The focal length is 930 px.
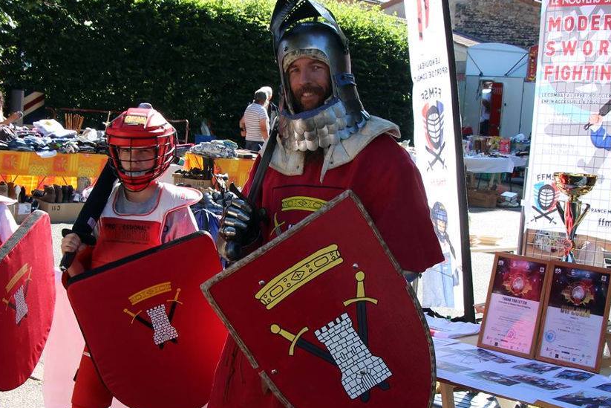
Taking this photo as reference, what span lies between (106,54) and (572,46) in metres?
15.0

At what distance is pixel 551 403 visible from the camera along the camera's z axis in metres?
2.78

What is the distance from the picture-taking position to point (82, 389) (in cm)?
344

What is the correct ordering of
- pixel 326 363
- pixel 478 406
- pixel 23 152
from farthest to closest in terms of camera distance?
1. pixel 23 152
2. pixel 478 406
3. pixel 326 363

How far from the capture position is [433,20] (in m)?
4.74

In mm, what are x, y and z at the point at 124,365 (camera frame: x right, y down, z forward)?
(-639, 568, 3222)

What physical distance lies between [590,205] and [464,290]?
805 mm

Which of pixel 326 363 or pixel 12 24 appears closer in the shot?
pixel 326 363

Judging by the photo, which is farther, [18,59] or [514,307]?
[18,59]

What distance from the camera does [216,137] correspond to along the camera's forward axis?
1987 cm

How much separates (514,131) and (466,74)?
6.41ft

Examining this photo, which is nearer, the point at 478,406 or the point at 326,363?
the point at 326,363

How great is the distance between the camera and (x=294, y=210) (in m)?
2.97

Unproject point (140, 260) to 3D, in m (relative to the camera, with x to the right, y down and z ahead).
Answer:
(-0.58, 0.20, 3.22)

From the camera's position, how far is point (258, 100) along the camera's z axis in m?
14.4

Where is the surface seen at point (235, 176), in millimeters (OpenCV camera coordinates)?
(-912, -355, 12086)

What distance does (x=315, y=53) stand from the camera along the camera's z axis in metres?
2.99

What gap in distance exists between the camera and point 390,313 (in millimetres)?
2651

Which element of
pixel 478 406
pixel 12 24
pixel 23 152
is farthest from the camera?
pixel 12 24

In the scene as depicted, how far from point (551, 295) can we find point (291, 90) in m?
1.17

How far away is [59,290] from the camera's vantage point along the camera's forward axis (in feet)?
14.2

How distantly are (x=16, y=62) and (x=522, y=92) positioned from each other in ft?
42.0

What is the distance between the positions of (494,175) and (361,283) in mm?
14680
